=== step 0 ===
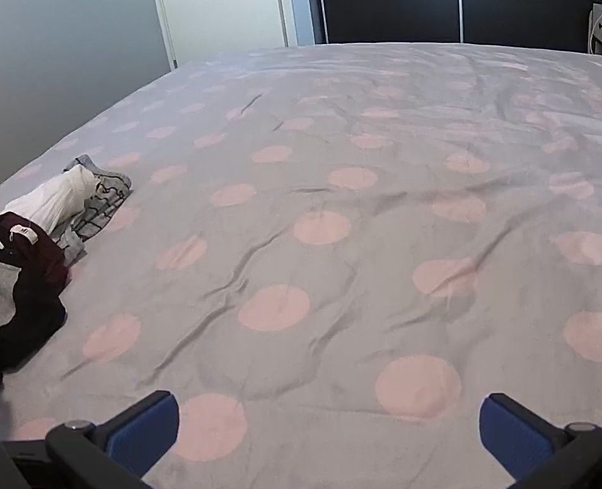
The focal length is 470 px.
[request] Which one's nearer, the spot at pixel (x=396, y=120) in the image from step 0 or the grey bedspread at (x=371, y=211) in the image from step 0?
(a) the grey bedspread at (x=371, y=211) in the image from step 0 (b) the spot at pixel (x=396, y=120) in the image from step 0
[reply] a
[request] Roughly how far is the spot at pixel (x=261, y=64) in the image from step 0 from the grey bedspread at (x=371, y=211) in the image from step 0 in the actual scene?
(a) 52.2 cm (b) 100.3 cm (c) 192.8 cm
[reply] b
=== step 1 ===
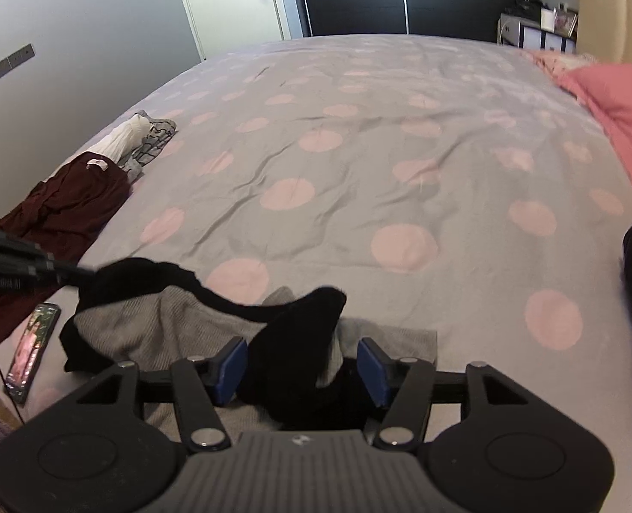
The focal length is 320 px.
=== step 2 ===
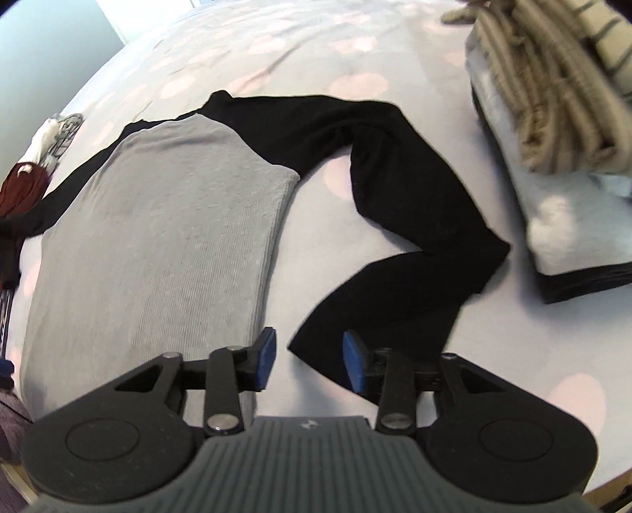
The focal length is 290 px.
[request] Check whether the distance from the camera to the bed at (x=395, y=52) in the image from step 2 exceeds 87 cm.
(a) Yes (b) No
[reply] b
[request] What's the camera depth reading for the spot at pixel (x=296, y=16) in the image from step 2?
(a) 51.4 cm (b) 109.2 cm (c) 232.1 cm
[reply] a
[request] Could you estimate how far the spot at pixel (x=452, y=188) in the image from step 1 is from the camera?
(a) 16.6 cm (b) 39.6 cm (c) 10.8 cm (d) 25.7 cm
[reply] b
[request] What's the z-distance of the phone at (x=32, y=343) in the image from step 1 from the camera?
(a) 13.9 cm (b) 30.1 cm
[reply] b
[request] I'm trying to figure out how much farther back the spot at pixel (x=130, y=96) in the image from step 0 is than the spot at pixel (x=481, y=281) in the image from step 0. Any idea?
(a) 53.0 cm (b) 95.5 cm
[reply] b
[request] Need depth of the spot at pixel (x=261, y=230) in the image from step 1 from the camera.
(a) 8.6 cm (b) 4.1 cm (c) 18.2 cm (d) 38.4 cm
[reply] d
